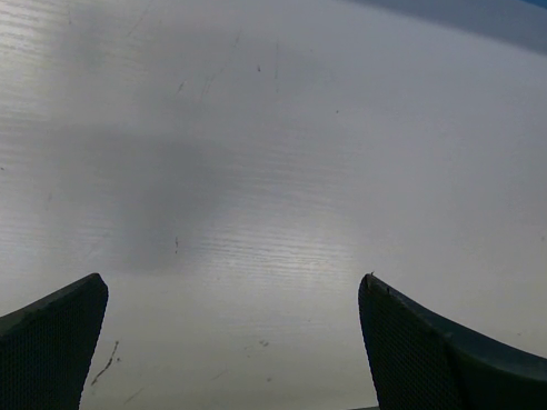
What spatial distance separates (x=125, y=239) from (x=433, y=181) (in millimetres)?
247

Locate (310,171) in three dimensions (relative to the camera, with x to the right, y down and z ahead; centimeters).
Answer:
(2.6, -2.3, 31.8)

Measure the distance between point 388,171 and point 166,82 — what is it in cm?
18.1

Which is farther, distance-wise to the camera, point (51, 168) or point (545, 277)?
point (545, 277)

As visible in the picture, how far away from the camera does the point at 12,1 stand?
217 millimetres

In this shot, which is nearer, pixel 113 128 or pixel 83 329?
pixel 83 329

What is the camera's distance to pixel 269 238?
32.2 centimetres

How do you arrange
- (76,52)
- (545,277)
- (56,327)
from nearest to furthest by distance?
1. (56,327)
2. (76,52)
3. (545,277)

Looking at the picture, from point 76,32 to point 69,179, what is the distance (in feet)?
0.27

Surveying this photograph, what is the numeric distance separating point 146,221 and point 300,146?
117mm

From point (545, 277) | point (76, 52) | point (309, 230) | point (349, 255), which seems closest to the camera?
point (76, 52)

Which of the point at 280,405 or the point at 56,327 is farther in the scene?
the point at 280,405

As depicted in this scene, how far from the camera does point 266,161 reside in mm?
301

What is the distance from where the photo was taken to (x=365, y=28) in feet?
0.98

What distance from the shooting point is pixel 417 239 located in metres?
0.38

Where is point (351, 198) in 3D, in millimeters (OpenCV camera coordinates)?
(60, -5, 339)

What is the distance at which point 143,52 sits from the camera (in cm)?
24.9

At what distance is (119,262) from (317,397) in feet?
0.76

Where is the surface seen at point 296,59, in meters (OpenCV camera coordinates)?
(0.014, -0.093, 0.287)

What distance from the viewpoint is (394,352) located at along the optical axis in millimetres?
110

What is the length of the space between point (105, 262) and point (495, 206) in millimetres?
339

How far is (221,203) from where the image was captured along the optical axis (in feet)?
0.98

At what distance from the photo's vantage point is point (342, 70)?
0.30 metres
